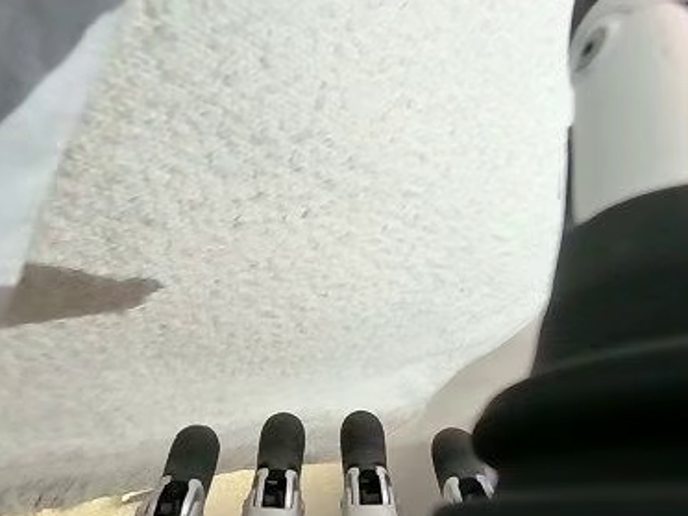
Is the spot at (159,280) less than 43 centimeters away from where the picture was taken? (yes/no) yes
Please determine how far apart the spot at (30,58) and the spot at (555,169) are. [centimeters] 28.3 centimeters
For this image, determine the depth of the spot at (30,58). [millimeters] 120 millimeters
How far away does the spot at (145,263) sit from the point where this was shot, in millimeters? 174 millimeters
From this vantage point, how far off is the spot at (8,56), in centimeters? 11.7 centimeters
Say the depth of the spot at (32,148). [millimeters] 133 millimeters
